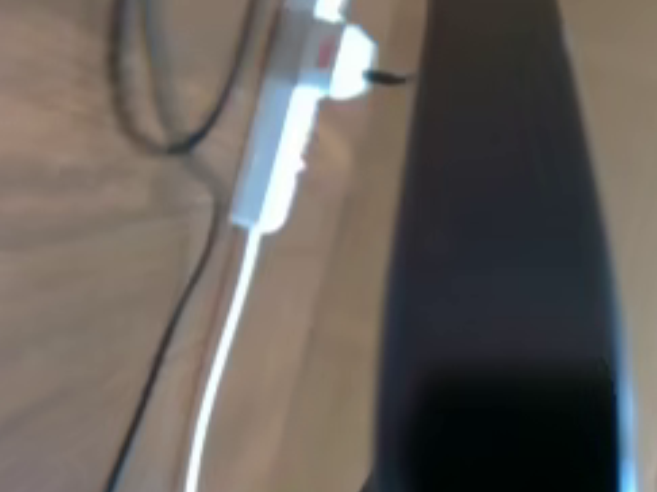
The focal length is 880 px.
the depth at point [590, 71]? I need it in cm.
95.7 centimeters

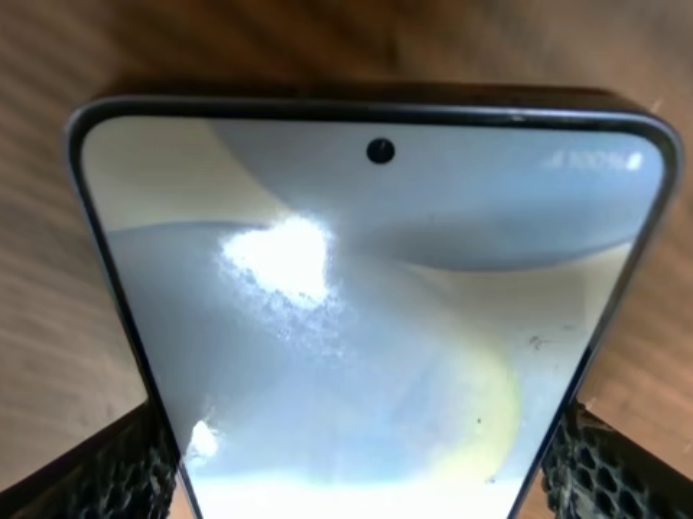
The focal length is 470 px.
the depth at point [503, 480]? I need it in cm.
9.3 centimeters

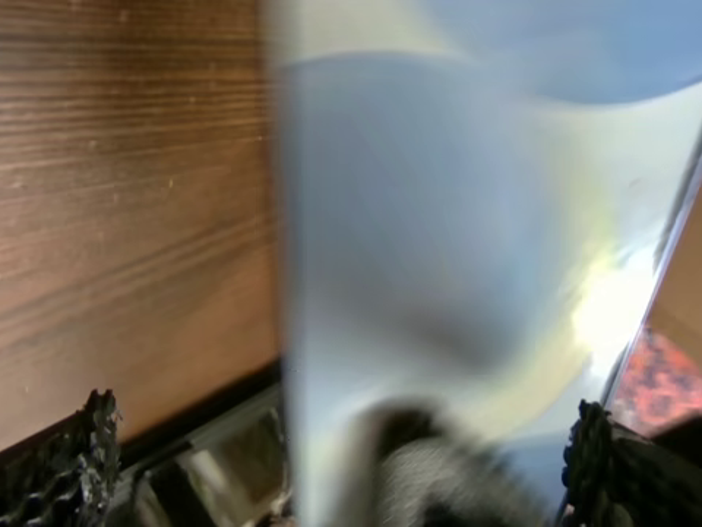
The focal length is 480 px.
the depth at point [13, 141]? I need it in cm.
13.7 centimeters

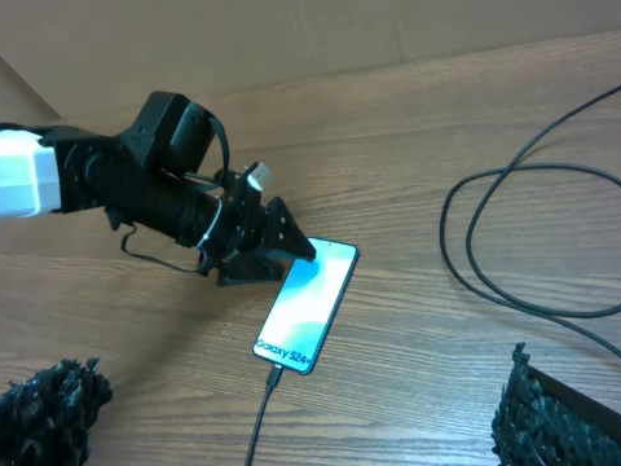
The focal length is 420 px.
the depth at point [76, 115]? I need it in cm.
96.2 centimeters

